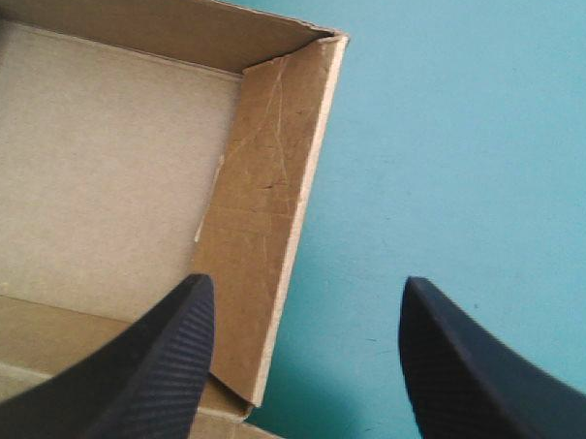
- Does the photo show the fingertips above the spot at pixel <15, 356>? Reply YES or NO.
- YES
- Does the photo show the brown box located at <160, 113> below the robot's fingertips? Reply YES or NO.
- NO
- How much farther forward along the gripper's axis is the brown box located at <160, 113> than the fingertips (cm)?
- approx. 21.2 cm
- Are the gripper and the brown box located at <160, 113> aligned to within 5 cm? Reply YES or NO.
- NO
